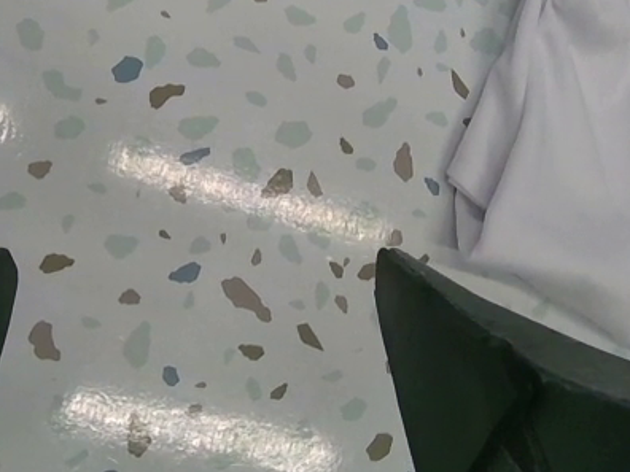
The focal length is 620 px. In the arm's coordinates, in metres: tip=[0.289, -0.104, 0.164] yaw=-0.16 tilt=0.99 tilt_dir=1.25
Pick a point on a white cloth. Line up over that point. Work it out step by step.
White cloth: pixel (589, 164)
Spot straight below the gripper: (127, 252)
Gap right in the image ≈ 0.274 m
Gap up in the image ≈ 0.050 m
Image right, in the arm's axes = (cos(yaw), sin(yaw)) = (cos(-0.16), sin(-0.16)) = (0.987, -0.159)
Image up, in the arm's axes = (-sin(yaw), cos(yaw)) = (0.159, 0.987)
Move = gap right × image right + gap up × image up = 0.274 × (0.987, -0.159) + 0.050 × (0.159, 0.987) = (0.278, 0.006) m
New position = tip + move = (0.289, -0.104) + (0.278, 0.006) = (0.567, -0.098) m
Length of the move = √(0.278² + 0.006²) = 0.278 m
Lined up before moving (within 0.02 m)? 0.278 ≥ 0.02, so no
